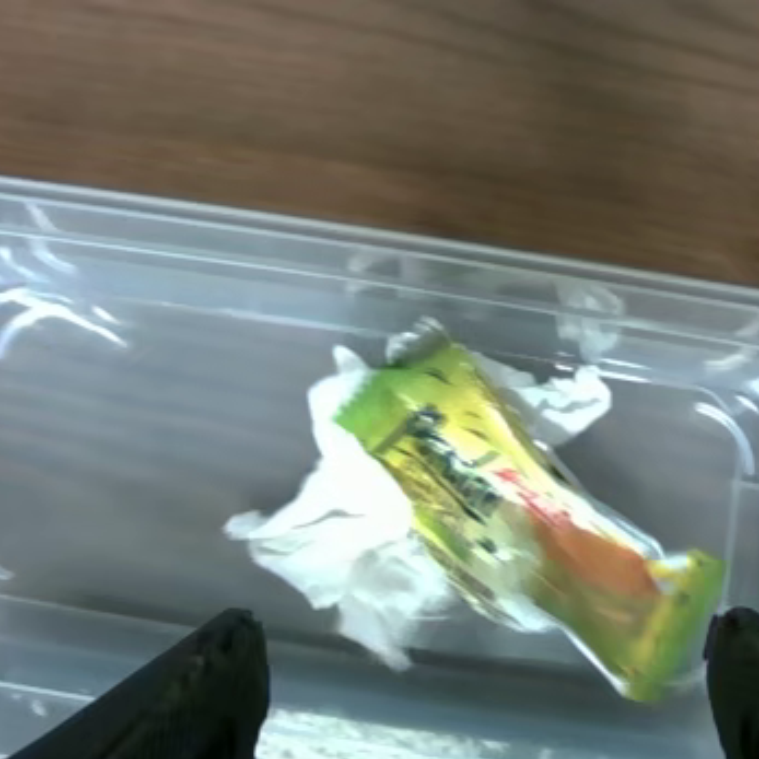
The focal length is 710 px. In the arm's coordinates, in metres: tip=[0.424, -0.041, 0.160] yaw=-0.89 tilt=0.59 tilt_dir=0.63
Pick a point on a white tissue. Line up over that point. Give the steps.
White tissue: pixel (337, 543)
Going straight down, the gripper lands at: (463, 557)
Error right in the picture ≈ -0.041 m
Error up in the picture ≈ 0.002 m
Picture right, in the arm's axes = (cos(yaw), sin(yaw)) = (cos(-0.89), sin(-0.89)) = (0.629, -0.777)
Picture up, in the arm's axes = (-sin(yaw), cos(yaw)) = (0.777, 0.629)
Move = error right × picture right + error up × picture up = -0.041 × (0.629, -0.777) + 0.002 × (0.777, 0.629) = (-0.024, 0.033) m
Target = tip + move = (0.424, -0.041) + (-0.024, 0.033) = (0.400, -0.008) m
Distance to move = √((-0.024)² + 0.033²) = 0.041 m
Lined up before the move (within 0.02 m)? 0.041 ≥ 0.02, so no
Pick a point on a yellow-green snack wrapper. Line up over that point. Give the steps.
Yellow-green snack wrapper: pixel (536, 554)
Going straight down, the gripper lands at: (463, 557)
Error right in the picture ≈ 0.022 m
Error up in the picture ≈ 0.002 m
Picture right, in the arm's axes = (cos(yaw), sin(yaw)) = (cos(-0.89), sin(-0.89)) = (0.629, -0.777)
Picture up, in the arm's axes = (-sin(yaw), cos(yaw)) = (0.777, 0.629)
Move = error right × picture right + error up × picture up = 0.022 × (0.629, -0.777) + 0.002 × (0.777, 0.629) = (0.015, -0.016) m
Target = tip + move = (0.424, -0.041) + (0.015, -0.016) = (0.439, -0.057) m
Distance to move = √(0.015² + (-0.016)²) = 0.022 m
Lined up before the move (within 0.02 m)? 0.022 ≥ 0.02, so no
